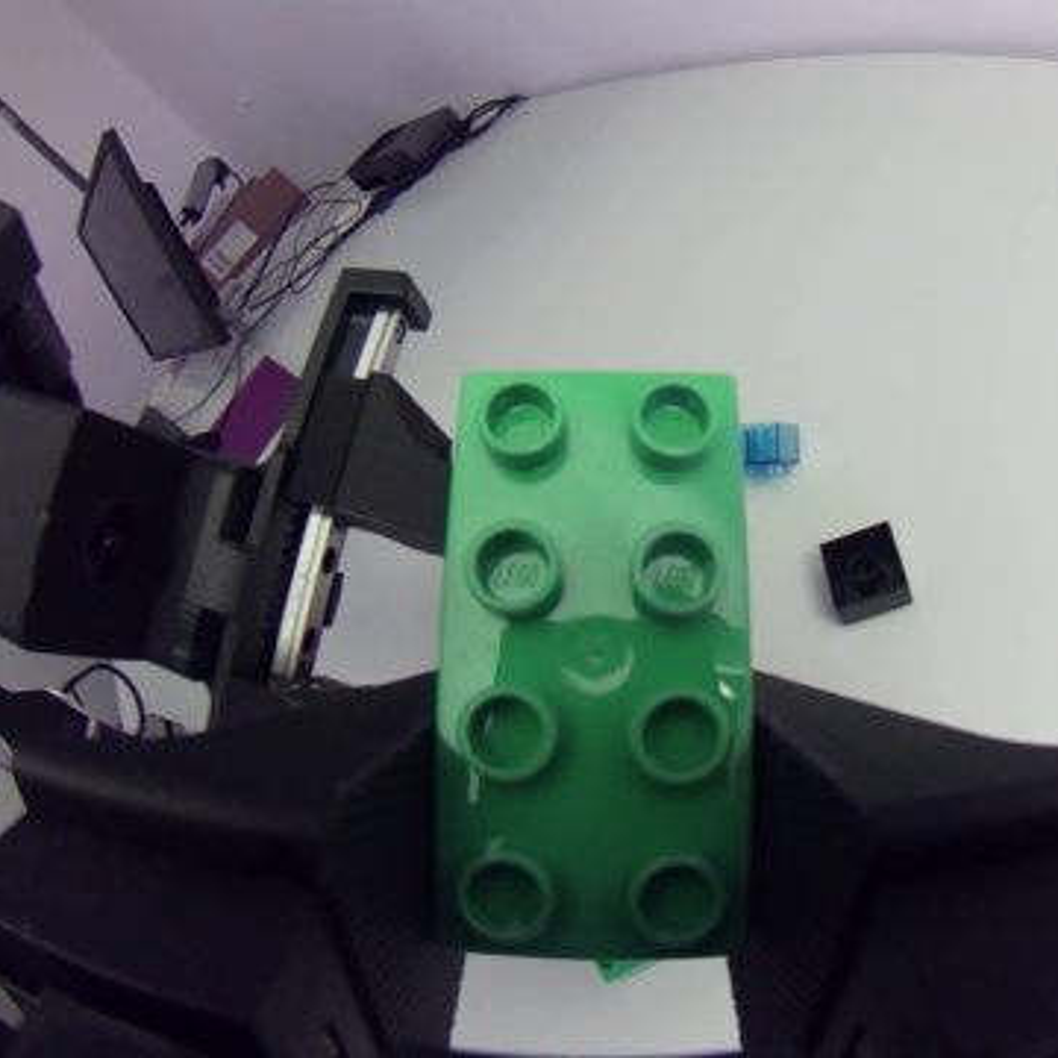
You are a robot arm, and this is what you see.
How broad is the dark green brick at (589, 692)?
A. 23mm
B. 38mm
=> B. 38mm
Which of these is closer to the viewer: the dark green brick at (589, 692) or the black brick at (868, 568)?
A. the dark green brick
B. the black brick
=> A. the dark green brick
